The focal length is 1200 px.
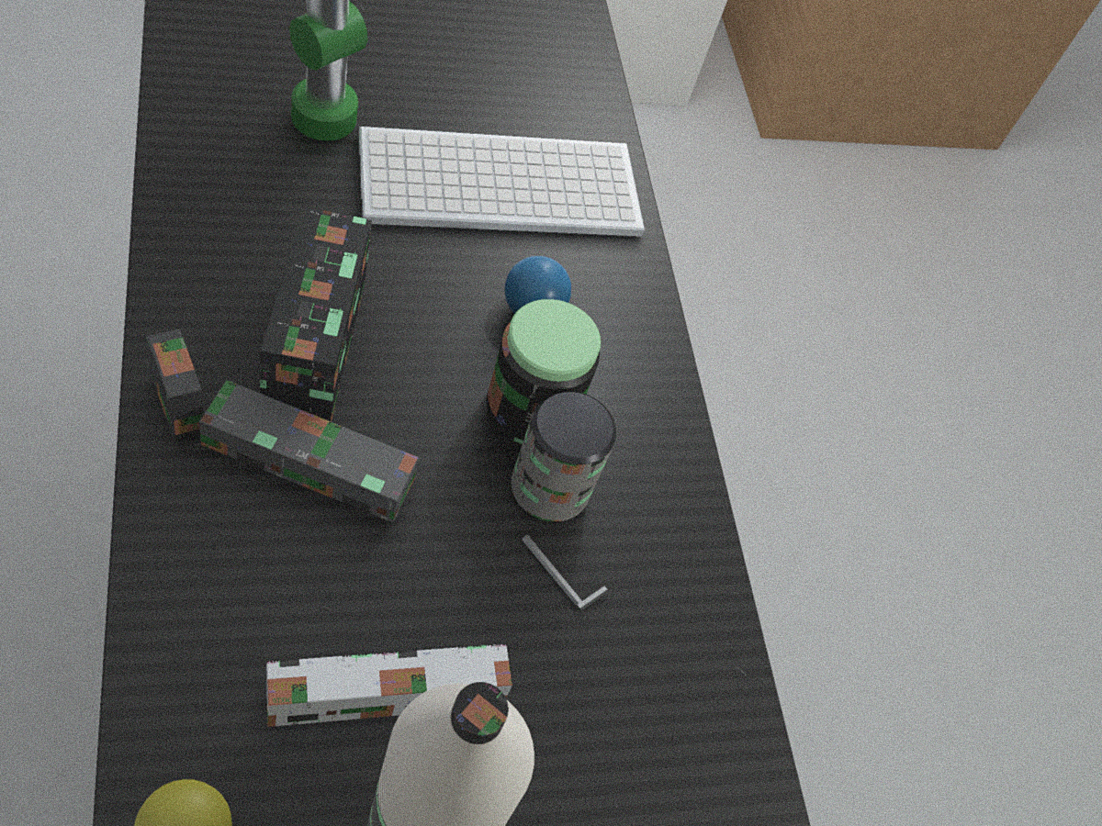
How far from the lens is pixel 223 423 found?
3.386 ft

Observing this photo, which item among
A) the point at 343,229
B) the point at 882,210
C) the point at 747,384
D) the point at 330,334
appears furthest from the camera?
the point at 882,210

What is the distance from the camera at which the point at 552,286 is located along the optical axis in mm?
1163

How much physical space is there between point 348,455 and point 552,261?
29.2cm

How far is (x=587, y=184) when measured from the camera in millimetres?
1311

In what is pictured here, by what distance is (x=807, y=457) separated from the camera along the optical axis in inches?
85.79

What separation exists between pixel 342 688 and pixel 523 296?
0.429 m

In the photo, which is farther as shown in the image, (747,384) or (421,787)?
(747,384)

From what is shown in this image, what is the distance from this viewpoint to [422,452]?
1.102m

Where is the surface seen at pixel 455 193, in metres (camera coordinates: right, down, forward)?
(-0.100, -0.232, 1.265)

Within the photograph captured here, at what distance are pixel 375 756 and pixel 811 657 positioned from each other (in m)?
1.167

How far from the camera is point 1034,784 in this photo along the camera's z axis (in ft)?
6.264

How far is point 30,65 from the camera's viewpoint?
2.332 meters

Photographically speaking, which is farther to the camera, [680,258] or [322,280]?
[680,258]

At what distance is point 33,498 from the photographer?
1.842 m

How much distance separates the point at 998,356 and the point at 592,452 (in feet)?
5.446

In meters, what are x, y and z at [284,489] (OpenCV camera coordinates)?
(-0.234, 0.067, 1.053)

